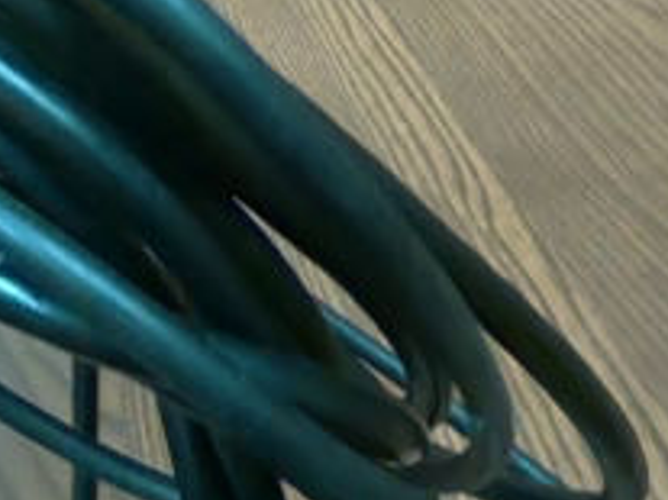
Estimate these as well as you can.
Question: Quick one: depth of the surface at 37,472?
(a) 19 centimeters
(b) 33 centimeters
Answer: (b) 33 centimeters

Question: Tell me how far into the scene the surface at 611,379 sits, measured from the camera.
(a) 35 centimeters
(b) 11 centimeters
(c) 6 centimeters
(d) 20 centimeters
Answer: (a) 35 centimeters

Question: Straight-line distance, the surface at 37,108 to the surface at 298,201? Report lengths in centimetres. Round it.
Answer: 2 centimeters

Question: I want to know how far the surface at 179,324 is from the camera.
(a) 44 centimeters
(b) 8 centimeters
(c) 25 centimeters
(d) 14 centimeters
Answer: (b) 8 centimeters

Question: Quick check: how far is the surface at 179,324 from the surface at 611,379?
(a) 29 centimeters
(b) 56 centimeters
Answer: (a) 29 centimeters

